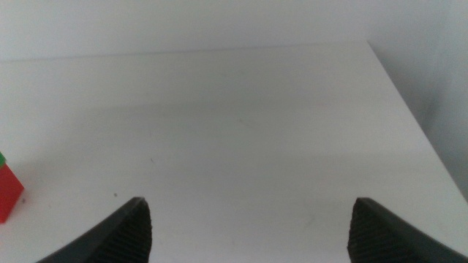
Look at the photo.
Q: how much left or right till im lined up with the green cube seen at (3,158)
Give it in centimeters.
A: Left 25.0 centimeters
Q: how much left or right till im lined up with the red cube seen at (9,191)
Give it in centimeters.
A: Left 25.5 centimeters
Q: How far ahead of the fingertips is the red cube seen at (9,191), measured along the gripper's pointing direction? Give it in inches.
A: 8.6 inches
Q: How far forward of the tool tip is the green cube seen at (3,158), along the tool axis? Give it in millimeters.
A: 216 millimeters
